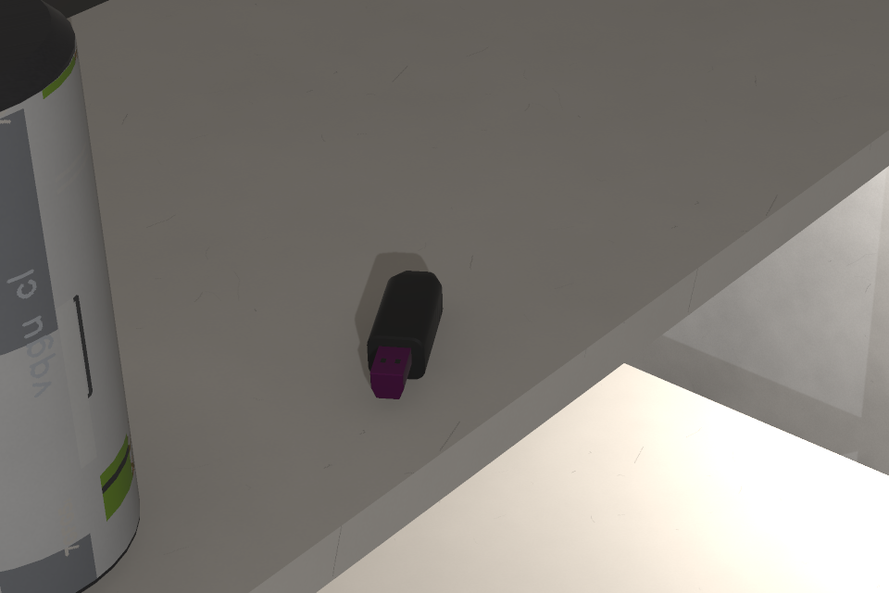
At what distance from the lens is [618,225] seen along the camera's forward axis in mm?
551

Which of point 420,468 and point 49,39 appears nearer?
point 49,39

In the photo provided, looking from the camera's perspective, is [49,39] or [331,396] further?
[331,396]

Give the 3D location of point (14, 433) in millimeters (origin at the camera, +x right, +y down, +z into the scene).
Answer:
(-84, 27, 391)

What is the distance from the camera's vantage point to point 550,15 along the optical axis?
2.202 feet

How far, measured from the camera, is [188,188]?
22.67 inches

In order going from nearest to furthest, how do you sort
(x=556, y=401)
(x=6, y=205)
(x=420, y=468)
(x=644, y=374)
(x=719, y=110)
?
1. (x=6, y=205)
2. (x=420, y=468)
3. (x=556, y=401)
4. (x=719, y=110)
5. (x=644, y=374)

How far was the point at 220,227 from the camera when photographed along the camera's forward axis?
55.6cm

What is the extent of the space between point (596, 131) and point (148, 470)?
200 mm

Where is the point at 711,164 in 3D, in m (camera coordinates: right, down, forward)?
(0.078, -0.038, 0.579)

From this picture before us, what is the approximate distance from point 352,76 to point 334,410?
18.4 cm

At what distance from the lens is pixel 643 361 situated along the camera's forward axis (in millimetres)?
1134

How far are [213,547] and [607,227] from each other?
0.166m

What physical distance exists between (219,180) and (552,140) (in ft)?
0.327

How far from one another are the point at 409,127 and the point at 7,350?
24.3 centimetres

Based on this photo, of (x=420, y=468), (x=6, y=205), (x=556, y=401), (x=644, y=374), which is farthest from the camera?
(x=644, y=374)

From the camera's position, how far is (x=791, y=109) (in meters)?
0.607

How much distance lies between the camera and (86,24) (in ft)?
2.217

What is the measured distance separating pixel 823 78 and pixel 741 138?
0.163 feet

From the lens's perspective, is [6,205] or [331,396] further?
[331,396]

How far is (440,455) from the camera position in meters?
0.464

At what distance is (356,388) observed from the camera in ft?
1.599

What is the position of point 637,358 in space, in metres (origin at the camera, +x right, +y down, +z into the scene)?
(0.110, 0.035, 1.135)
